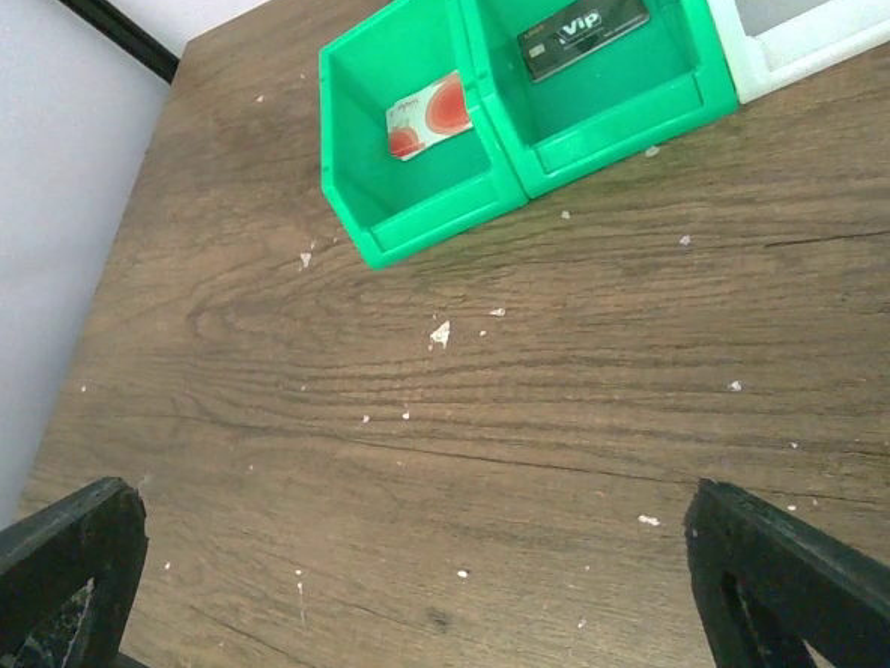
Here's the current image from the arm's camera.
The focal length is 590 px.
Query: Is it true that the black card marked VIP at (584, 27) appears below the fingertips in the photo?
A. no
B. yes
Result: A
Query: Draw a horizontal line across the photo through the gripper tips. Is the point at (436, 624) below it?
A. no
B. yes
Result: B
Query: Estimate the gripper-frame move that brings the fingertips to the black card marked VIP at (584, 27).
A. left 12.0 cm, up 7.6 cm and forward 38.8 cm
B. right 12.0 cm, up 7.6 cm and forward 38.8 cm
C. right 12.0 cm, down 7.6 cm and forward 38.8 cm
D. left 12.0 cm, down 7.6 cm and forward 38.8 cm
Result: B
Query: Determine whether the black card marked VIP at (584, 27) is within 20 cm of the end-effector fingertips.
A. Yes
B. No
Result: B
